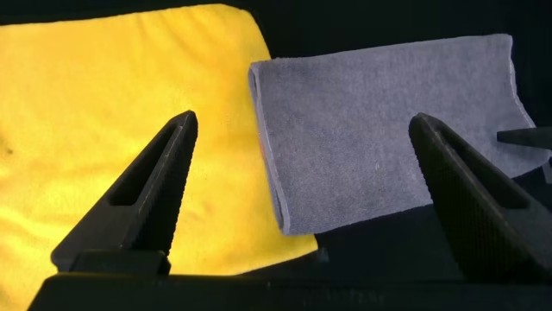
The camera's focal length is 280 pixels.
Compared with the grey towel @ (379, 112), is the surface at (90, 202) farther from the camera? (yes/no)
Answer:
No
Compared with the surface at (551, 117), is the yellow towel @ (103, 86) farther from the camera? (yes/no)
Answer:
No
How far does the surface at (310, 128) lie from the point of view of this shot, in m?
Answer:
Roughly 0.287 meters.
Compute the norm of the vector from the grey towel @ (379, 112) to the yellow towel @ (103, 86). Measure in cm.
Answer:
Just about 27.8 centimeters.
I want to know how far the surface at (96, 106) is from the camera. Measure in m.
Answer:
The depth is 0.251 meters.
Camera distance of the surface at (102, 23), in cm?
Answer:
The depth is 26.1 centimeters.
